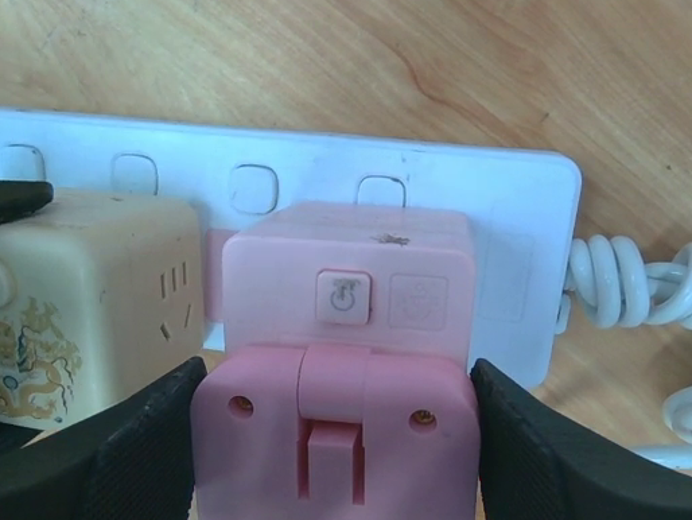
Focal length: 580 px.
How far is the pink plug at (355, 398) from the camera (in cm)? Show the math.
True size ≈ 5.9 cm
Edge pixels: (198, 390), (476, 405)
Apparent size = sqrt((476 - 198)^2 + (405 - 390)^2) = 278 px
Depth = focal length * true size / apparent size = 580 * 5.9 / 278 = 12.3 cm
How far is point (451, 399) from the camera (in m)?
0.117
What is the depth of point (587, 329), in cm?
21.5
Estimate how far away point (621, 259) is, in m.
0.182
